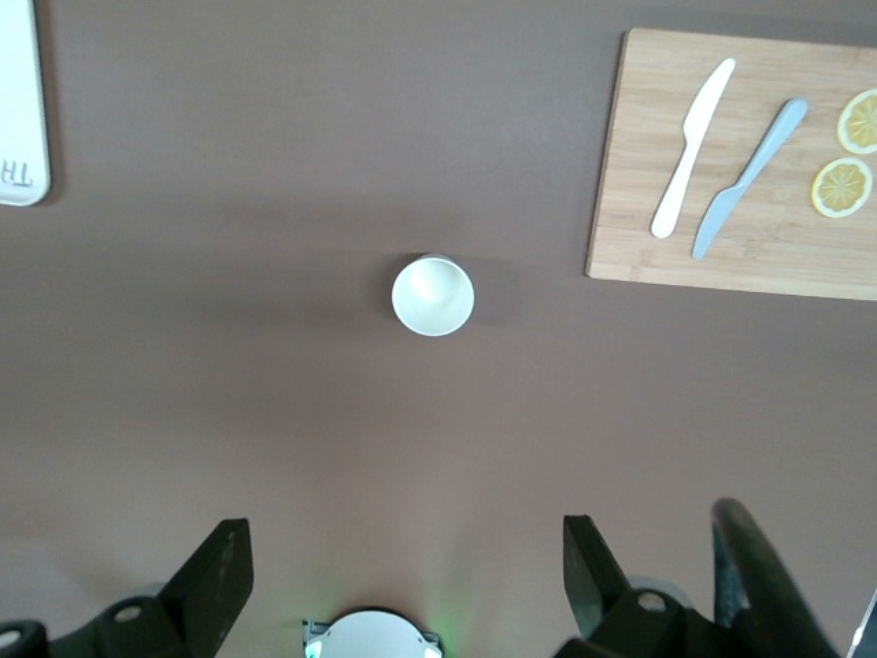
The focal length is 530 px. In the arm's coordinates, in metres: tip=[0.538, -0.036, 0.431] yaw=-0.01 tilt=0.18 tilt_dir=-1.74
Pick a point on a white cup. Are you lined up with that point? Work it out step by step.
White cup: pixel (433, 294)
Where the gripper would land: (437, 277)
Error right in the picture ≈ -0.004 m
Error up in the picture ≈ -0.017 m
Picture right, in the arm's axes = (cos(yaw), sin(yaw)) = (cos(-0.01), sin(-0.01)) = (1.000, -0.010)
Picture up, in the arm's axes = (-sin(yaw), cos(yaw)) = (0.010, 1.000)
Move = error right × picture right + error up × picture up = -0.004 × (1.000, -0.010) + (-0.017) × (0.010, 1.000) = (-0.004, -0.017) m
Goal = tip + move = (0.538, -0.036) + (-0.004, -0.017) = (0.534, -0.053) m
Length of the move = √((-0.004)² + (-0.017)²) = 0.017 m
Lined up (within 0.02 m)? 0.017 < 0.02, so yes
